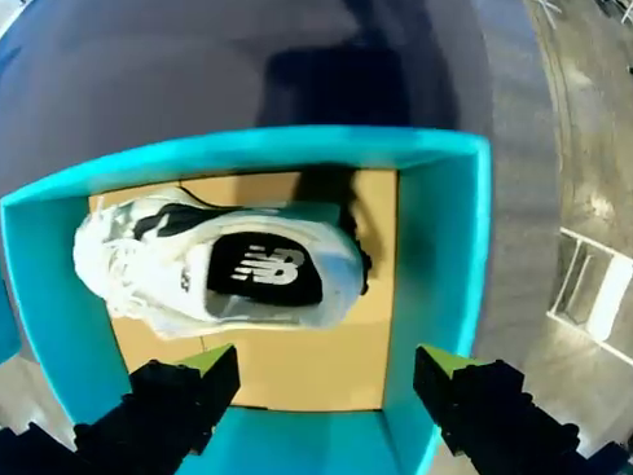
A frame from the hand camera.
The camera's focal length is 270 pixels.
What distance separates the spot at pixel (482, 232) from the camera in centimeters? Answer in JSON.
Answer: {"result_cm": 11.5}
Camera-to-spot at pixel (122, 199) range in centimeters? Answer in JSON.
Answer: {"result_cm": 24.7}
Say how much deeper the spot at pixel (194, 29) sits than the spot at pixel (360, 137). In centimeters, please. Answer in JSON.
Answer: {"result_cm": 10.7}
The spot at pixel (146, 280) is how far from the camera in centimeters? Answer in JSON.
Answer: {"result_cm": 16.0}
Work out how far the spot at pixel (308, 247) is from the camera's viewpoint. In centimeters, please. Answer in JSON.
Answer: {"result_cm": 16.3}
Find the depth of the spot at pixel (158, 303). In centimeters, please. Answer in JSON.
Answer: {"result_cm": 15.8}
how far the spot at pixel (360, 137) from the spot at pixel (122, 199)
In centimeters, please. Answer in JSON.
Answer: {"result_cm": 27.2}
